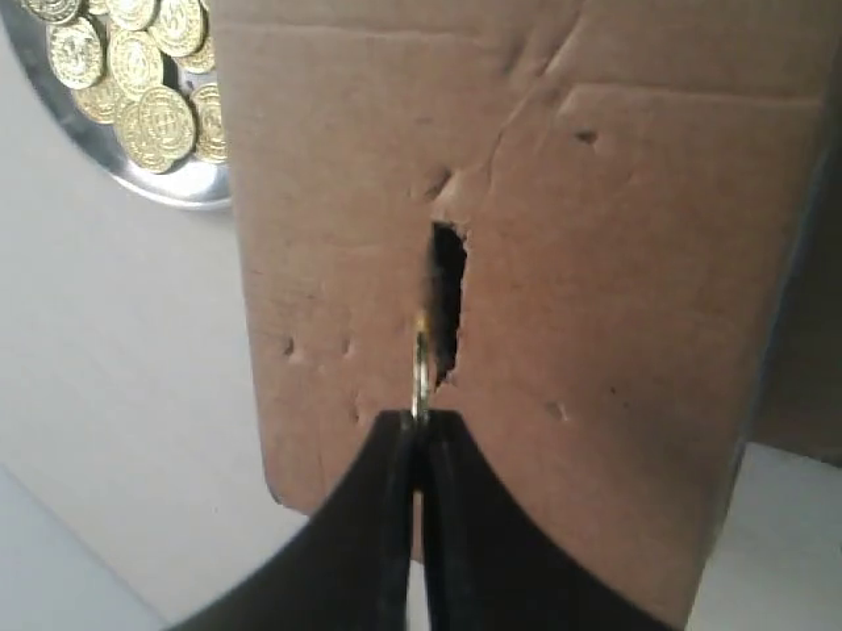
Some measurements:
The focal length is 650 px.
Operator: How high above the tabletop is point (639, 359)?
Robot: Point (639, 359) is 4.3in above the tabletop.
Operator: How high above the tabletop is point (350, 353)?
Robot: Measured up from the tabletop, point (350, 353) is at 4.3in.
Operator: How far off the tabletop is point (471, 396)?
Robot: Measured up from the tabletop, point (471, 396) is at 4.3in.
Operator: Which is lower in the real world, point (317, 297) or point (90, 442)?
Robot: The one that's lower is point (90, 442).
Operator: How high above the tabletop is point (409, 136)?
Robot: Relative to the tabletop, the height of point (409, 136) is 4.3in.
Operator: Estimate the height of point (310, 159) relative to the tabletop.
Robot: Point (310, 159) is 4.3in above the tabletop.
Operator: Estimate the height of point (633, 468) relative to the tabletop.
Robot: Relative to the tabletop, the height of point (633, 468) is 4.3in.
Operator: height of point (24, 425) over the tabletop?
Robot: Point (24, 425) is 0.0in above the tabletop.
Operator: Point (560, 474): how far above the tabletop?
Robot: Point (560, 474) is 4.3in above the tabletop.
